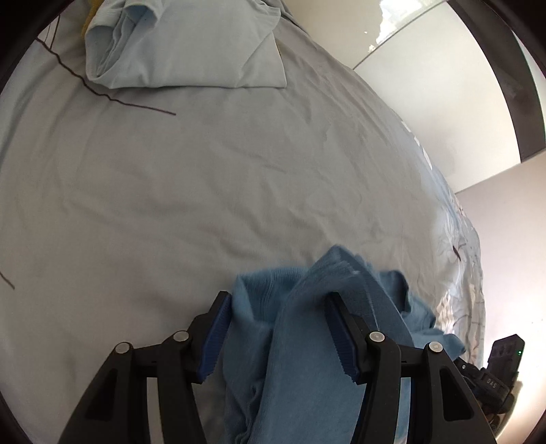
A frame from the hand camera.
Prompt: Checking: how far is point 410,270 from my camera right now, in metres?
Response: Roughly 0.254 metres

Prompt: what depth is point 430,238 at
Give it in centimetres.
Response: Roughly 32.1 centimetres

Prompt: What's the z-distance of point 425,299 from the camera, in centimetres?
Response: Roughly 26.0 centimetres

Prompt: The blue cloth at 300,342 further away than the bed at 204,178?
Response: No

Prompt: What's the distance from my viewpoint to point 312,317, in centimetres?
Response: Roughly 11.1 centimetres

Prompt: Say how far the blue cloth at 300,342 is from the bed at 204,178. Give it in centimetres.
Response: Roughly 13.1 centimetres

